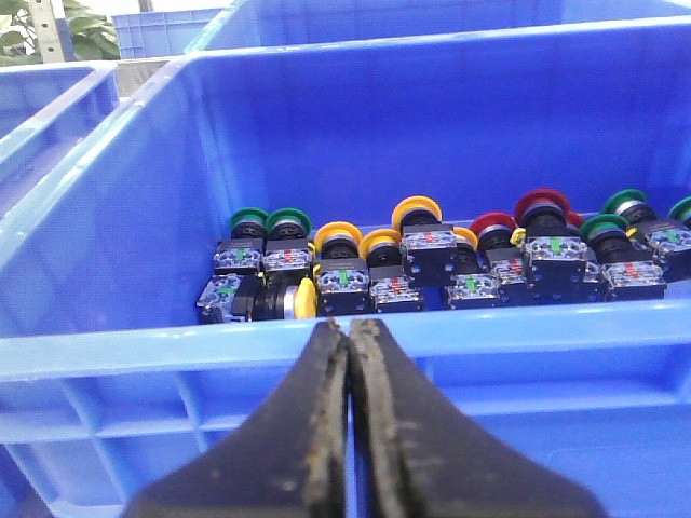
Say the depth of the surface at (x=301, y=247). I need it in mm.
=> About 404 mm from the camera.
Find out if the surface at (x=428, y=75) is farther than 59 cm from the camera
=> no
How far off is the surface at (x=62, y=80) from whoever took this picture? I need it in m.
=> 0.403 m from the camera.
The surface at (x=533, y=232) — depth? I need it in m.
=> It's about 0.364 m away.
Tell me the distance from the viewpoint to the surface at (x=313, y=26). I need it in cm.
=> I'd say 69.4 cm.
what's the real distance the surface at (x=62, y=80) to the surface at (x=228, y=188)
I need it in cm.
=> I get 14.5 cm.
